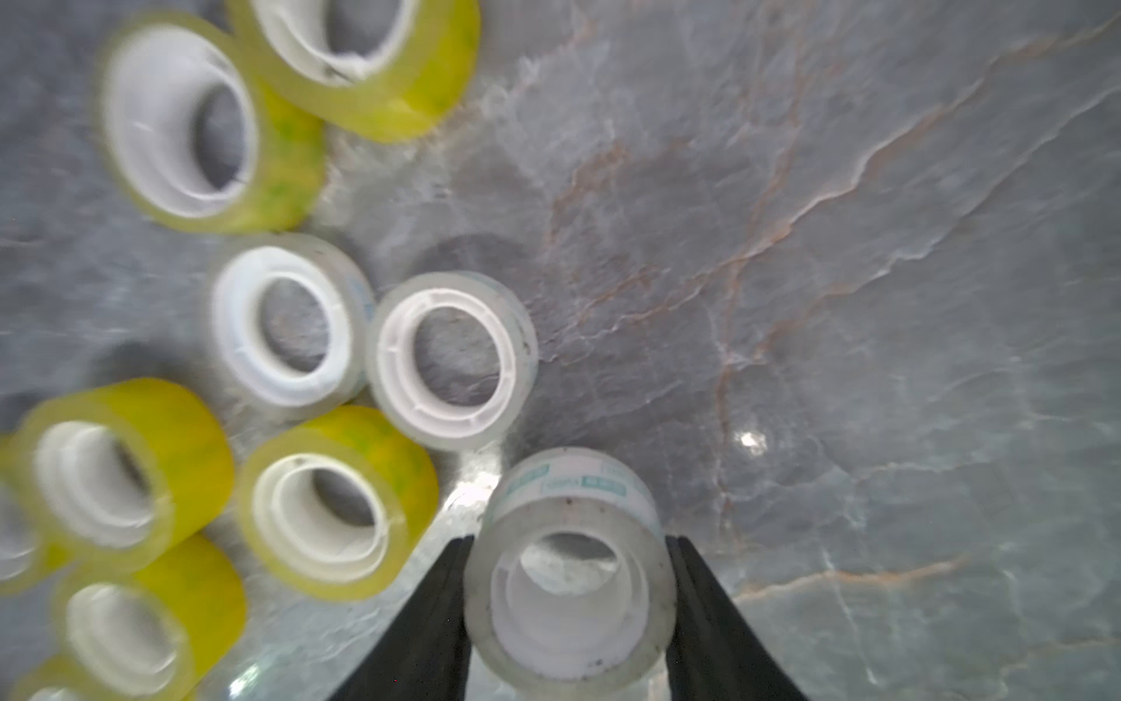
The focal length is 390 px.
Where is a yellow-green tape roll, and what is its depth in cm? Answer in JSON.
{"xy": [336, 558], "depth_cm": 11.1}
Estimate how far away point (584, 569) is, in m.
0.117
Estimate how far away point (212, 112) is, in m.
0.105
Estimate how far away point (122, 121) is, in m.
0.094
